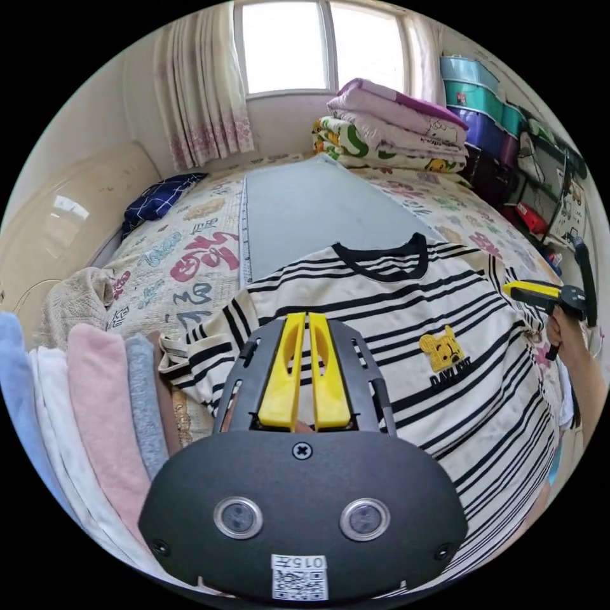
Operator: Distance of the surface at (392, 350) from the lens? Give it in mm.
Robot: 213
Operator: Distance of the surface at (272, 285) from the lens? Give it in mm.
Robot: 274
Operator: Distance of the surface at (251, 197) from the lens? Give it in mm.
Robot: 535
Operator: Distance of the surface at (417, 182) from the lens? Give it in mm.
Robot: 646
